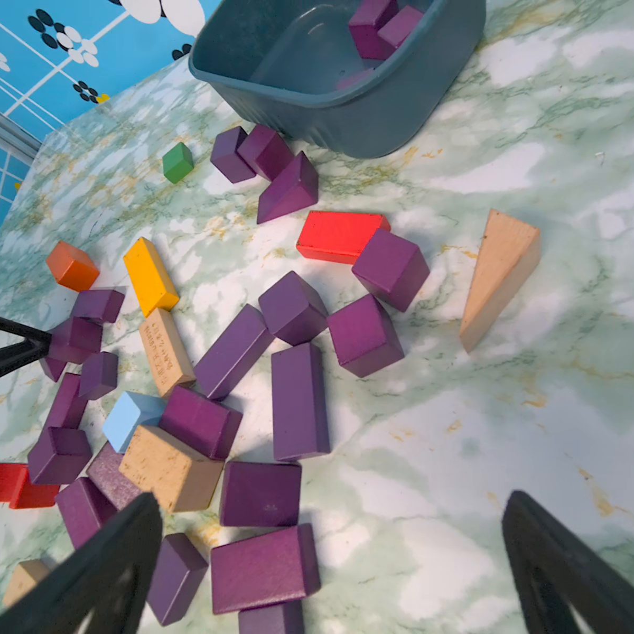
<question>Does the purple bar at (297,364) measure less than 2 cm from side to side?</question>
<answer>No.</answer>
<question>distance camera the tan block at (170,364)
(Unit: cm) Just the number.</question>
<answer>26.2</answer>
